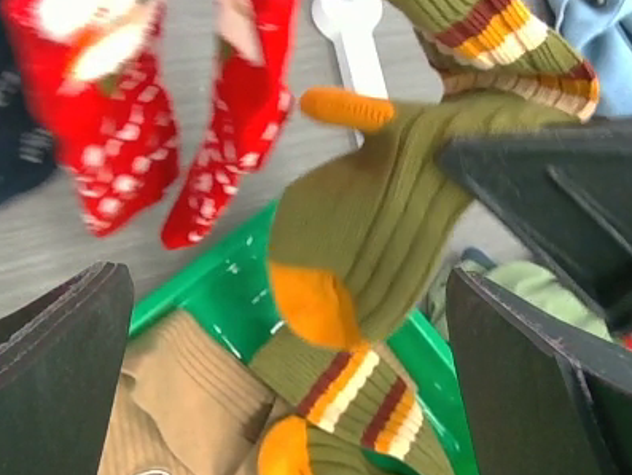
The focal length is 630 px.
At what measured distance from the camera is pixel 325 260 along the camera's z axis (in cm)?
28.3

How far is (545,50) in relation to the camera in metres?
0.212

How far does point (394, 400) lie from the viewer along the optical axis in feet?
1.418

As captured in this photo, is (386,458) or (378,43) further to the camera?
(378,43)

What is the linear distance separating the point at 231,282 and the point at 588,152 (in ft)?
0.981

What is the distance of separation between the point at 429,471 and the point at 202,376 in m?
0.156

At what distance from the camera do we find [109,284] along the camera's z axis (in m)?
0.130

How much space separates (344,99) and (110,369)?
6.11 inches

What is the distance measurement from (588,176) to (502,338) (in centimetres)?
11.6

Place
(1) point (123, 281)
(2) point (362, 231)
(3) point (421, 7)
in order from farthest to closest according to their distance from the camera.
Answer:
(2) point (362, 231) → (3) point (421, 7) → (1) point (123, 281)

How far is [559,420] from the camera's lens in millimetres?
89

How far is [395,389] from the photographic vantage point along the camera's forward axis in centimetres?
44.1

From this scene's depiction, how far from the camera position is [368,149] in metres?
0.251

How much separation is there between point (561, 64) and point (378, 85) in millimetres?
322

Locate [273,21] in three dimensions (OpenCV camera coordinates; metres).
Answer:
(-0.013, -0.065, 0.185)

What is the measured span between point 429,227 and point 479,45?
0.229ft

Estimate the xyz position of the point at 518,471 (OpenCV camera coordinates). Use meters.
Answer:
(0.033, 0.038, 0.105)

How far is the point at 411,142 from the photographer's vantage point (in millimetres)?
227

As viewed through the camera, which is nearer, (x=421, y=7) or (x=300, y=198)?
(x=421, y=7)

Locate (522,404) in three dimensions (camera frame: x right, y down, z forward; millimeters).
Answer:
(33, 27, 102)

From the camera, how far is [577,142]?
7.99 inches

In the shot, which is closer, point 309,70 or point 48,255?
point 48,255

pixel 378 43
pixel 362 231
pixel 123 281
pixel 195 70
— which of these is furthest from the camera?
pixel 378 43
